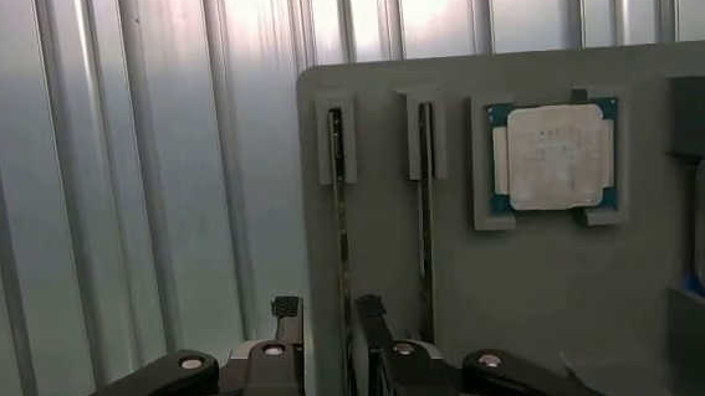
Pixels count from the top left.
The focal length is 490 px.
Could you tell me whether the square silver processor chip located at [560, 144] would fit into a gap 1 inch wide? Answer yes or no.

No

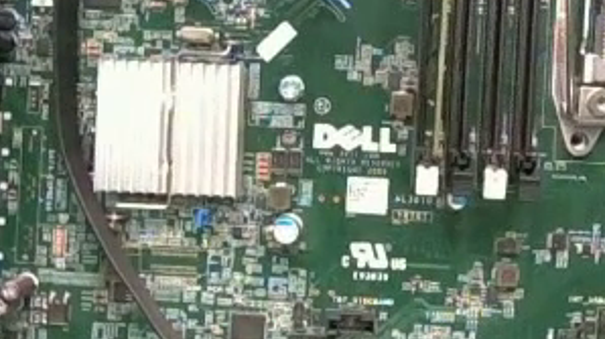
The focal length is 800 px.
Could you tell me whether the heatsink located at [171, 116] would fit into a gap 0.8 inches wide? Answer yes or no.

No

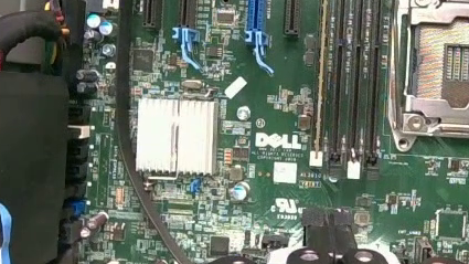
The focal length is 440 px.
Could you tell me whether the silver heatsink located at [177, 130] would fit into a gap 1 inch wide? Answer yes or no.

No

